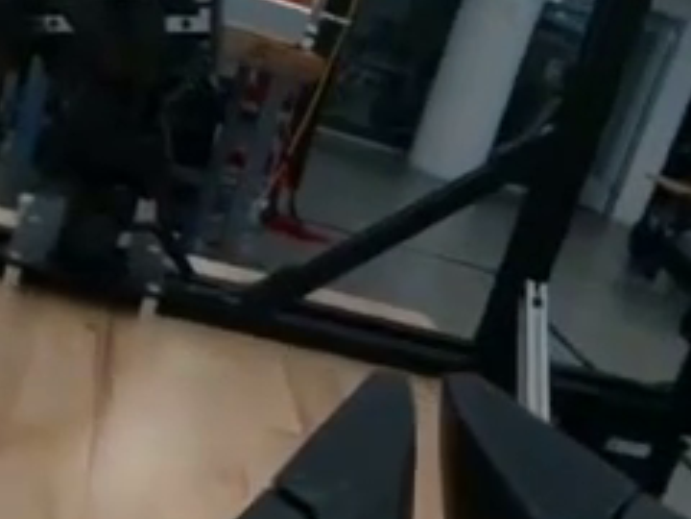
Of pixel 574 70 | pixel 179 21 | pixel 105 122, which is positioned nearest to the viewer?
pixel 179 21

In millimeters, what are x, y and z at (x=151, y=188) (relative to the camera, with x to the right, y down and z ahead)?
(-154, -56, 740)

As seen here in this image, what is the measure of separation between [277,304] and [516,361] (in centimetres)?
20.8

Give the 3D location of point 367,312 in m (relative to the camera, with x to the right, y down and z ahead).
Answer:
(0.021, 0.052, 0.920)

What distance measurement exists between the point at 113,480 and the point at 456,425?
452mm

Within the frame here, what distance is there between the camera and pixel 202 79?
59.8 centimetres

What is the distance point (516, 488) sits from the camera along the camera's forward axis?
75mm

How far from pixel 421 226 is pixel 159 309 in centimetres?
22.8

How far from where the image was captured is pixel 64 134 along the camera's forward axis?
27.78 inches

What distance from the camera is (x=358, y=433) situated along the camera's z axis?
3.43 inches

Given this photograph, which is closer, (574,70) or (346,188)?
(574,70)

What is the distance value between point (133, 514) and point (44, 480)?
51 mm

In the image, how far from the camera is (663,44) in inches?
207.49

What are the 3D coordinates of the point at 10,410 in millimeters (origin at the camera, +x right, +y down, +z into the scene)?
(-195, 88, 542)

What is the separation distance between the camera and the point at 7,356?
609 mm

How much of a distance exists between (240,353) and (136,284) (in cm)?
9.9

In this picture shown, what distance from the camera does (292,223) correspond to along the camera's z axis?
436.7 centimetres

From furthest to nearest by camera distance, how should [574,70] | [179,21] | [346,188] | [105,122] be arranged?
[346,188]
[574,70]
[105,122]
[179,21]

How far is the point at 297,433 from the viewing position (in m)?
0.638

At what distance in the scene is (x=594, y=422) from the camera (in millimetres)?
852

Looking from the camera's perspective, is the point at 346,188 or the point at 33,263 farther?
the point at 346,188

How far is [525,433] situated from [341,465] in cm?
1.9
